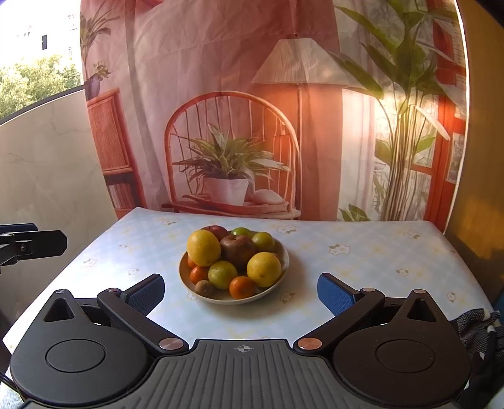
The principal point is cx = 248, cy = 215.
What are the camera-frame x, y, z coordinates of the yellow lemon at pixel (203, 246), in inches? The axes are x right, y down, z forward.
(-2.3, 1.7, 14.8)
